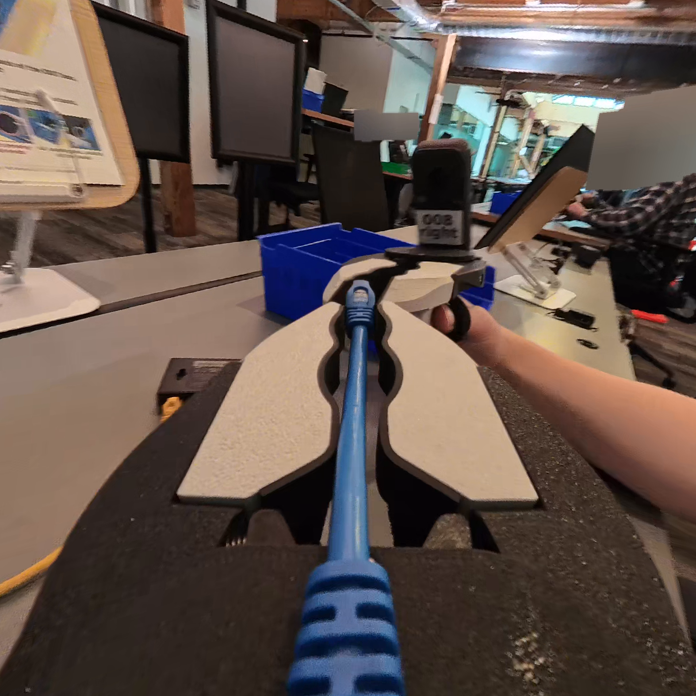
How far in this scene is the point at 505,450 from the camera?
7.2cm

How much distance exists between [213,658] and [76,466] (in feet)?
0.901

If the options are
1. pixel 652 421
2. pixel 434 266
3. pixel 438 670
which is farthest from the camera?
pixel 652 421

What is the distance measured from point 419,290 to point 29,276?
53.8 cm

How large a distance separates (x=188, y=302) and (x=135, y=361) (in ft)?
0.489

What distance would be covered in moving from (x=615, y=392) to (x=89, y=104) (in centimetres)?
60.0

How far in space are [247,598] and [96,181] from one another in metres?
0.461

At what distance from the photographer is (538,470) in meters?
0.069

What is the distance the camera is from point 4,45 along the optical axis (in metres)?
0.318

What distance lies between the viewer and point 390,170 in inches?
170.61

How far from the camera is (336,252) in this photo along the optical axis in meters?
0.629

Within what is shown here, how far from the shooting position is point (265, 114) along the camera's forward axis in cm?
90.8

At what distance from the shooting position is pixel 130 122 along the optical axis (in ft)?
3.031

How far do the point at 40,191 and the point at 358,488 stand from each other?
423 millimetres

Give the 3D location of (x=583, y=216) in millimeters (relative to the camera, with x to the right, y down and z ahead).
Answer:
(1261, -704, 1794)

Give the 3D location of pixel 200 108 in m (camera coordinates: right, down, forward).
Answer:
(-1.821, -3.019, 4.395)

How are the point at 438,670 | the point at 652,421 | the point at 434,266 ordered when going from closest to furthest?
1. the point at 438,670
2. the point at 434,266
3. the point at 652,421

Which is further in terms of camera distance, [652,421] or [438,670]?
[652,421]

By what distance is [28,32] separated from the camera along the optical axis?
1.077 ft

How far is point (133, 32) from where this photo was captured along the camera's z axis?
0.837 metres

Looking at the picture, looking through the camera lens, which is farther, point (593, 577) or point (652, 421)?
point (652, 421)

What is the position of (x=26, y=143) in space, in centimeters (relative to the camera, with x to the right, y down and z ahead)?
(-29.4, -19.0, 33.3)
